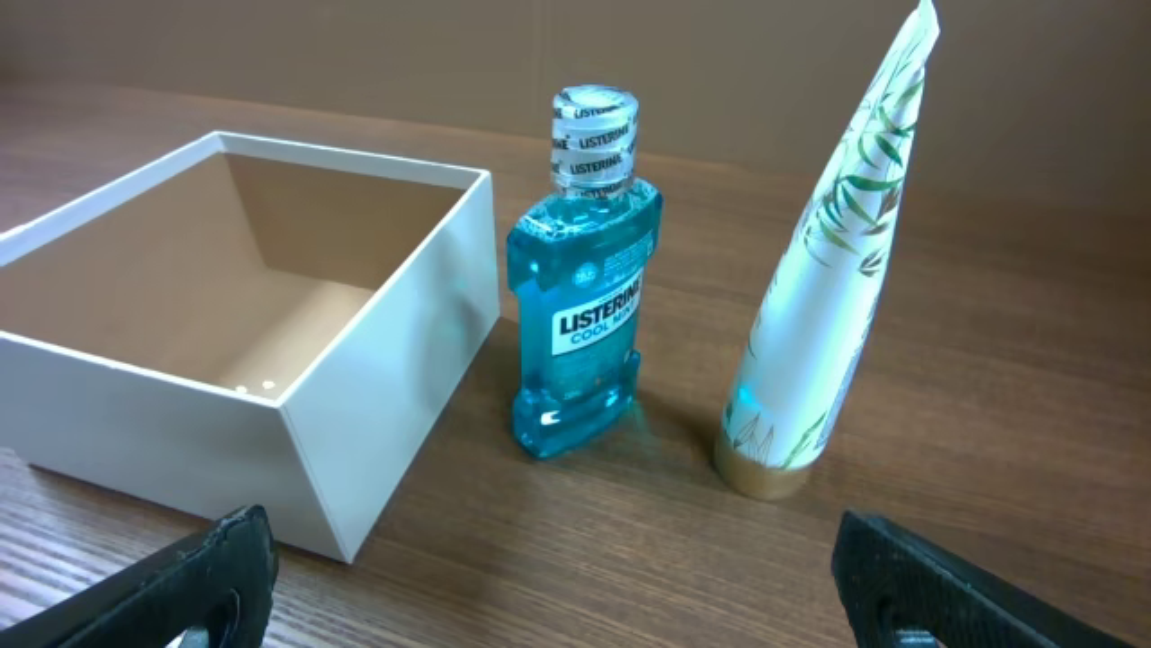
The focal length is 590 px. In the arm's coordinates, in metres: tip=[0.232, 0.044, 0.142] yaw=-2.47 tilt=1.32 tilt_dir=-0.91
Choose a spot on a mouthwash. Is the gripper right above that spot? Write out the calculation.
Mouthwash: pixel (585, 290)
Going straight down, the gripper lands: below the picture
Offset right in the picture: about 0.007 m
Offset up in the picture: about 0.145 m
Picture right, in the arm's axes = (cos(yaw), sin(yaw)) = (cos(-2.47), sin(-2.47)) = (-0.783, -0.622)
Picture up, in the arm's axes = (-sin(yaw), cos(yaw)) = (0.622, -0.783)
Move = offset right * picture right + offset up * picture up = 0.007 * (-0.783, -0.622) + 0.145 * (0.622, -0.783) = (0.085, -0.118) m
Goal = tip + move = (0.232, 0.044) + (0.085, -0.118) = (0.317, -0.074) m
Length of the move = sqrt(0.085^2 + (-0.118)^2) = 0.145 m
Lined up (within 0.02 m)? 0.145 >= 0.02, so no
